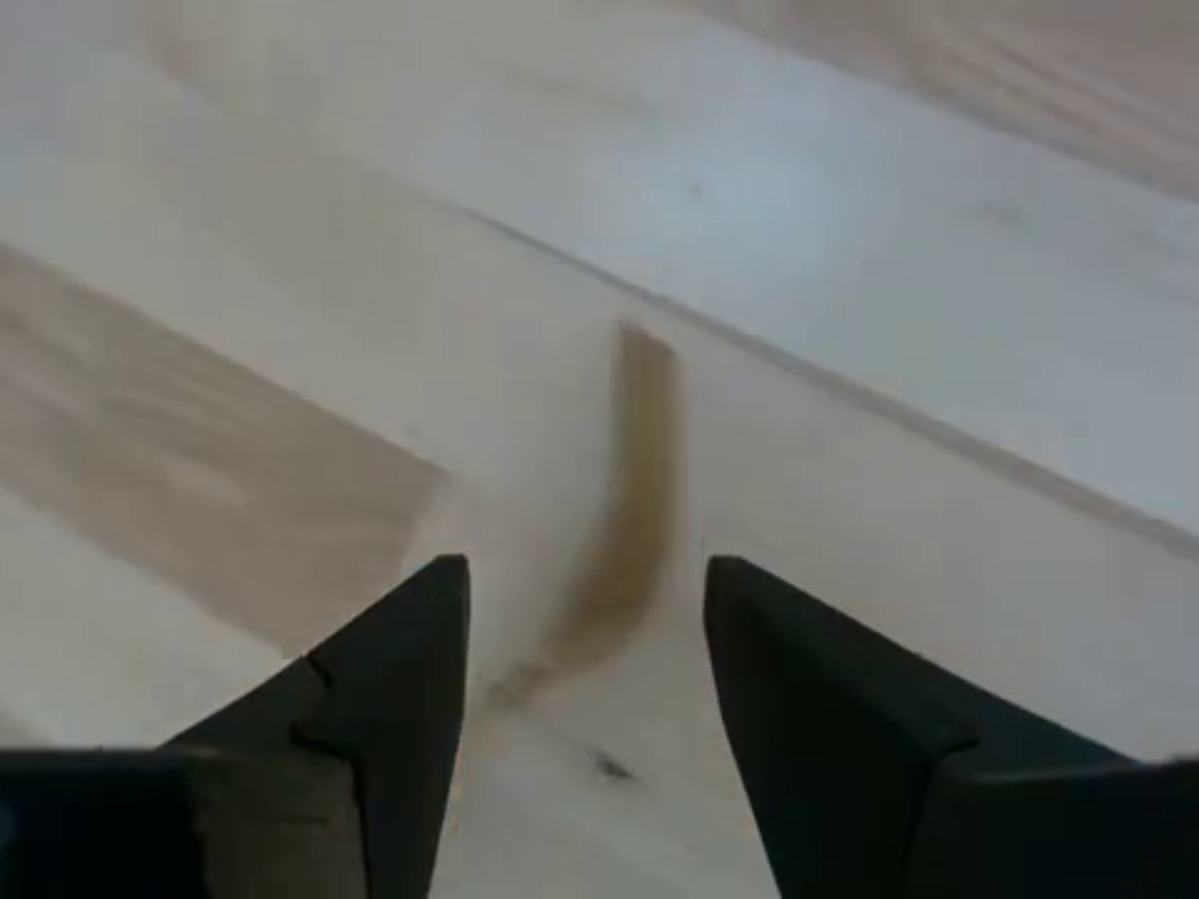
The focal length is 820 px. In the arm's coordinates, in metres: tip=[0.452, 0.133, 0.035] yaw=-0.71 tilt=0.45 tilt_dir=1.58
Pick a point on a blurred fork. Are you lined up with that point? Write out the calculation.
Blurred fork: at (628, 500)
Spot straight below the gripper: (636, 556)
Offset right in the image: about -0.001 m
Offset up in the image: about 0.009 m
Image right, in the arm's axes = (cos(yaw), sin(yaw)) = (cos(-0.71), sin(-0.71)) = (0.758, -0.652)
Image up, in the arm's axes = (-sin(yaw), cos(yaw)) = (0.652, 0.758)
Move = offset right * image right + offset up * image up = -0.001 * (0.758, -0.652) + 0.009 * (0.652, 0.758) = (0.005, 0.007) m
Goal = tip + move = (0.452, 0.133) + (0.005, 0.007) = (0.457, 0.140) m
Length of the move = sqrt(0.005^2 + 0.007^2) = 0.009 m
Lined up (within 0.02 m)? 0.009 < 0.02, so yes
